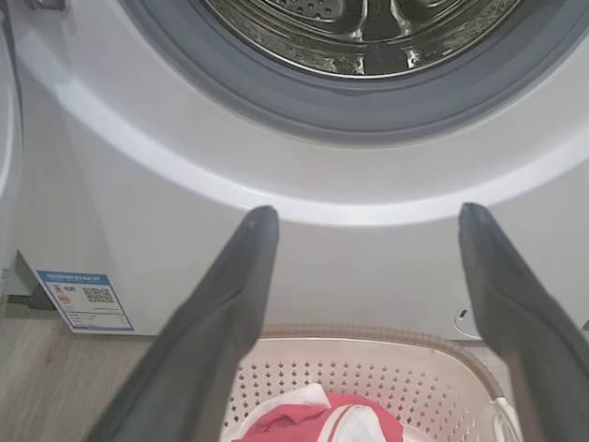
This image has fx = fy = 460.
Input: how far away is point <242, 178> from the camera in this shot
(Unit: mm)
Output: 418
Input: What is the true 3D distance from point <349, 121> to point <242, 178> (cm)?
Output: 11.1
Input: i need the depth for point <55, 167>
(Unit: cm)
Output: 40.6
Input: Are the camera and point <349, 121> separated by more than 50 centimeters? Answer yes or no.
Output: no
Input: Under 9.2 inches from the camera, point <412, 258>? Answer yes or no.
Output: no
